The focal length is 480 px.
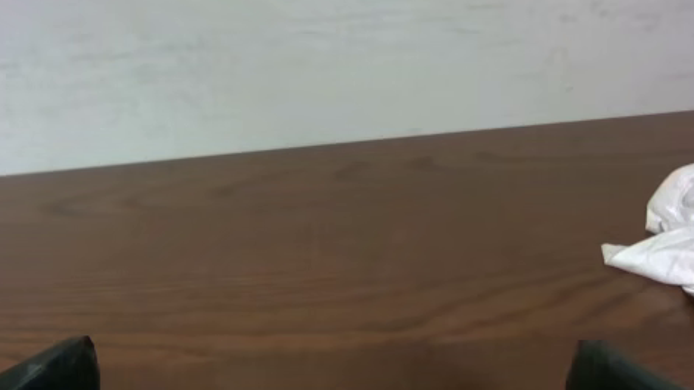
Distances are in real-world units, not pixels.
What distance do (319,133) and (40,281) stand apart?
13.57 inches

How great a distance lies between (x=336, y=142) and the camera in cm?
61.5

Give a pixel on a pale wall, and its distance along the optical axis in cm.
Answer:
[305, 28], 54.5 cm

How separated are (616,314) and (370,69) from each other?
369mm

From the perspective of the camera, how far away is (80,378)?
8.6cm

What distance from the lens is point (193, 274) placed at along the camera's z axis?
402mm

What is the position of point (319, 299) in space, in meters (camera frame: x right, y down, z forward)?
(-0.022, 0.080, 0.364)

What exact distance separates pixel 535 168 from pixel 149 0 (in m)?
0.462

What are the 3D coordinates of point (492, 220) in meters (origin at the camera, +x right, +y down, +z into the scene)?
(0.133, 0.023, 0.440)

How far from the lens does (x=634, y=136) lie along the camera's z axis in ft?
1.865

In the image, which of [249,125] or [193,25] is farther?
[249,125]

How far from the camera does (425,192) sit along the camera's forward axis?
0.496 meters

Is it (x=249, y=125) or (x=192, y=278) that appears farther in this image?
(x=249, y=125)

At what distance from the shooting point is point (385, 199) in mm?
487

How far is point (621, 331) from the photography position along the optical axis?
1.030ft

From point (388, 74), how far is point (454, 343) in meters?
0.354

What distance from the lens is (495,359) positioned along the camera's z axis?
0.302 m

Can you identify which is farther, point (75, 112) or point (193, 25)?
point (75, 112)
